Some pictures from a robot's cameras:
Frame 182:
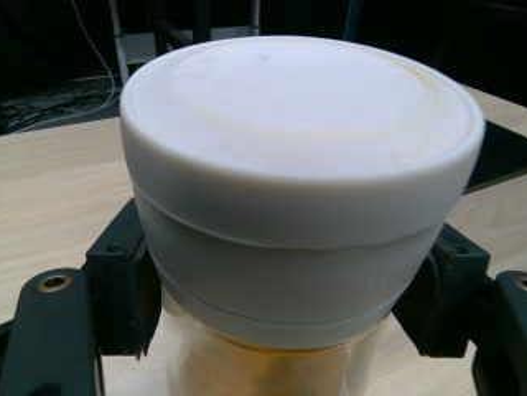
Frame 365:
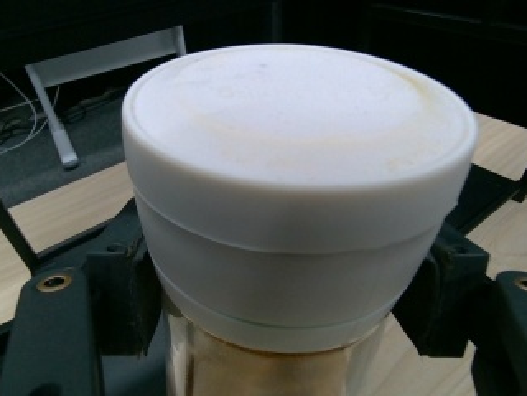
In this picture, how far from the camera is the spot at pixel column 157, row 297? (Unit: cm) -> It's 8.2cm away.
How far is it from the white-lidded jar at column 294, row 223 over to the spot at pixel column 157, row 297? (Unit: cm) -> My estimate is 4.8cm.
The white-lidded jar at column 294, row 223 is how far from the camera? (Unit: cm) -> About 4.9cm.
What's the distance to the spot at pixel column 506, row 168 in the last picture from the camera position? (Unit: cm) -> I'd say 39.8cm.
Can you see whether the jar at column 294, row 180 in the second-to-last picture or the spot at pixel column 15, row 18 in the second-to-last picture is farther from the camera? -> The spot at pixel column 15, row 18 in the second-to-last picture, by depth.
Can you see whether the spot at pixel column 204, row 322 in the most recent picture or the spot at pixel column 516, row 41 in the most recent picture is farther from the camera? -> The spot at pixel column 516, row 41 in the most recent picture lies farther out.
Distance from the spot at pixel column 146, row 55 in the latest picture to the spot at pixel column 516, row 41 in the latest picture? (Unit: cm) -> About 173.9cm.
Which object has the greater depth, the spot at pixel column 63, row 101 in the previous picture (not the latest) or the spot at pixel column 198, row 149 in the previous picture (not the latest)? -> The farther one is the spot at pixel column 63, row 101 in the previous picture (not the latest).
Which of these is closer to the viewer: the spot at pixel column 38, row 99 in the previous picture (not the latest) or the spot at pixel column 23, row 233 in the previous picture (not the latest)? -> The spot at pixel column 23, row 233 in the previous picture (not the latest), I think.
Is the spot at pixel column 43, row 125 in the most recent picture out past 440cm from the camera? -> Nope
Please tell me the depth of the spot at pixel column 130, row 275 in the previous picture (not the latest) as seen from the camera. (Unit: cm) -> The camera is 7.1cm from the spot at pixel column 130, row 275 in the previous picture (not the latest).
